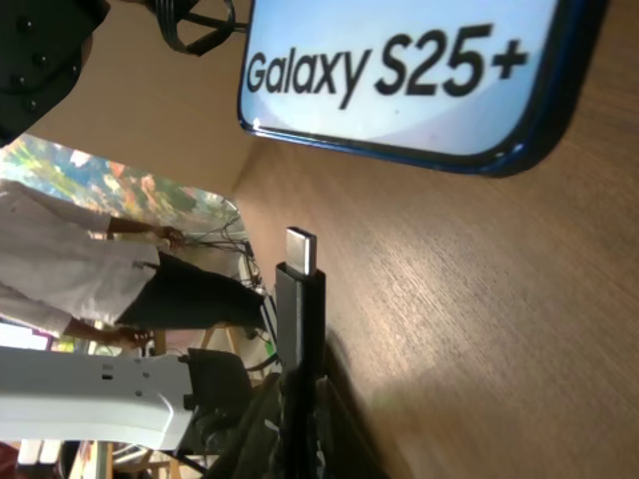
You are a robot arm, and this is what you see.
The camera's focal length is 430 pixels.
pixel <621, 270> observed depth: 10.4 inches
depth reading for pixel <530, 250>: 12.3 inches
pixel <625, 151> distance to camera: 10.8 inches
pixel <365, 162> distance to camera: 20.0 inches
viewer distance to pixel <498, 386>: 12.2 inches
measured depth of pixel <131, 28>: 24.6 inches
